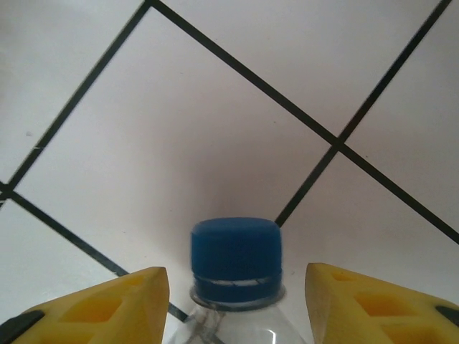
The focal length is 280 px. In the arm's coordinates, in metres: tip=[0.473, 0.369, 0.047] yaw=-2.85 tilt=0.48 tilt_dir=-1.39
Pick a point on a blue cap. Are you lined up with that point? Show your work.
Blue cap: at (237, 251)
Going straight down, the gripper lands at: (233, 269)
Error right in the image ≈ 0.001 m
Error up in the image ≈ 0.007 m
Image right, in the arm's axes = (cos(yaw), sin(yaw)) = (cos(-2.85), sin(-2.85)) = (-0.958, -0.287)
Image up, in the arm's axes = (-sin(yaw), cos(yaw)) = (0.287, -0.958)
Move = error right × image right + error up × image up = 0.001 × (-0.958, -0.287) + 0.007 × (0.287, -0.958) = (0.001, -0.007) m
Goal = tip + move = (0.473, 0.369) + (0.001, -0.007) = (0.474, 0.362) m
Distance to move = √(0.001² + (-0.007)²) = 0.007 m
Lined up (within 0.02 m)? 0.007 < 0.02, so yes
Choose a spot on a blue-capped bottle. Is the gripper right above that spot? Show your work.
Blue-capped bottle: at (238, 289)
Going straight down, the gripper lands at: (233, 269)
Error right in the image ≈ 0.002 m
Error up in the image ≈ -0.009 m
Image right, in the arm's axes = (cos(yaw), sin(yaw)) = (cos(-2.85), sin(-2.85)) = (-0.958, -0.287)
Image up, in the arm's axes = (-sin(yaw), cos(yaw)) = (0.287, -0.958)
Move = error right × image right + error up × image up = 0.002 × (-0.958, -0.287) + (-0.009) × (0.287, -0.958) = (-0.004, 0.008) m
Goal = tip + move = (0.473, 0.369) + (-0.004, 0.008) = (0.469, 0.377) m
Distance to move = √((-0.004)² + 0.008²) = 0.009 m
Lined up (within 0.02 m)? 0.009 < 0.02, so yes
